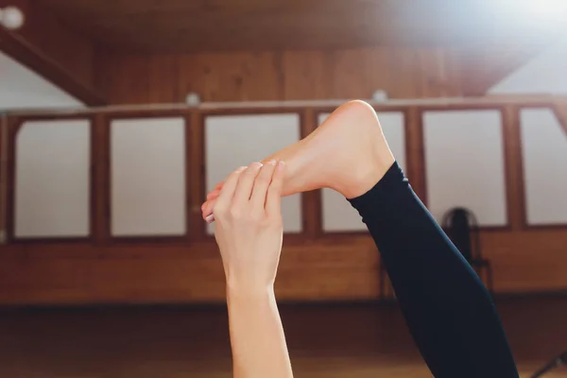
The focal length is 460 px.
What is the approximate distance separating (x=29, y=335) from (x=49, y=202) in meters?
1.58

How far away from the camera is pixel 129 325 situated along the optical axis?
135 inches

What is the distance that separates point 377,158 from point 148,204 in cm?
384

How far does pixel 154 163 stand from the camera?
4.34 metres

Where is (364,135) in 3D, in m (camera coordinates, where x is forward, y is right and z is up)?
(0.80, 0.14, 0.09)

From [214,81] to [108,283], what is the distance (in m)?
2.13

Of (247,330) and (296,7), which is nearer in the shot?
(247,330)

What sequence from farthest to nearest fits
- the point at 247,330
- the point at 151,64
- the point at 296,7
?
1. the point at 151,64
2. the point at 296,7
3. the point at 247,330

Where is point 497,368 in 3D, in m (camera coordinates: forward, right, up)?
(0.72, 0.33, -0.28)

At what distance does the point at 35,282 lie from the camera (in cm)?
438

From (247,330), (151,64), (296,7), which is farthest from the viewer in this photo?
(151,64)

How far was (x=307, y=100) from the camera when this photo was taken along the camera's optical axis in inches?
169

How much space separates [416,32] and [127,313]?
11.3 feet

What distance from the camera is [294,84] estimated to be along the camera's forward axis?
4281mm

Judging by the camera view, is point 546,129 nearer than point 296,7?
No

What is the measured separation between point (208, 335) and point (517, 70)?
316 centimetres

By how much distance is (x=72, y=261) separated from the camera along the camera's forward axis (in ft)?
14.3

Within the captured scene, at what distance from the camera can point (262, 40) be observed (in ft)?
12.8

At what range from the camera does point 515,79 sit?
4035 mm

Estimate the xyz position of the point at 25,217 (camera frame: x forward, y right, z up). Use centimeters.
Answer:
(445, -247, -28)

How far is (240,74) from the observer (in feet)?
14.0

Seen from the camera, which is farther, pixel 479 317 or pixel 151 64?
pixel 151 64

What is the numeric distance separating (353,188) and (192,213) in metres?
3.67
